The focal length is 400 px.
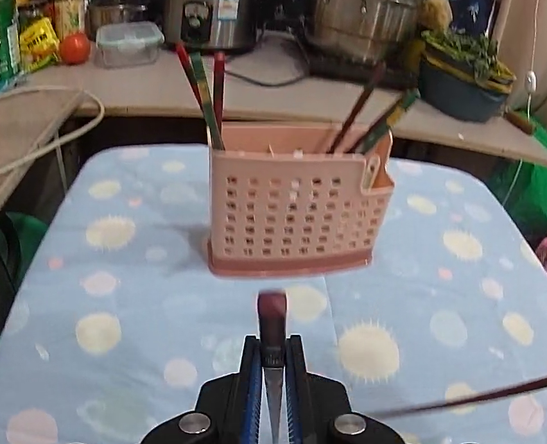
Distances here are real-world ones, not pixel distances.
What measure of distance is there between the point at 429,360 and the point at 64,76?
2.783ft

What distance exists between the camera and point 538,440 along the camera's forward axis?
0.907ft

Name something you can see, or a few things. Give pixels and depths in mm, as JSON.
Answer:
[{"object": "dotted tablecloth", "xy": [118, 341], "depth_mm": 332}, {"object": "pink basket", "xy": [296, 213], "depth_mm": 372}]

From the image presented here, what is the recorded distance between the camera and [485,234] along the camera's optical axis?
526 mm

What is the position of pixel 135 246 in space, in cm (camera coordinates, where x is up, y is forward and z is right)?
(-2.7, 43.0, -15.8)

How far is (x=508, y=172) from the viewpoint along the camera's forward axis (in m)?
0.95

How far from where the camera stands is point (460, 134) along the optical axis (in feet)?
2.45

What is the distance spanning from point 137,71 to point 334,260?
617mm

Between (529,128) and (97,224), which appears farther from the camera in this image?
(529,128)

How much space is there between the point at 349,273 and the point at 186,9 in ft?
2.35

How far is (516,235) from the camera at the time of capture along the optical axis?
1.767 feet

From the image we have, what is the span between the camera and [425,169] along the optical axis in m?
0.65

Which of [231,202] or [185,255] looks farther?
[185,255]

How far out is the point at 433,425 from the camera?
11.66 inches

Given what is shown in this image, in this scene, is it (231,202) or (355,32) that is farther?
(355,32)

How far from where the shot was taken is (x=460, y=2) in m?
0.98

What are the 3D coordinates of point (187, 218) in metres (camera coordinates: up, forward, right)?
(0.005, 0.479, -0.106)

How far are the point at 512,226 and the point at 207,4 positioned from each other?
767mm
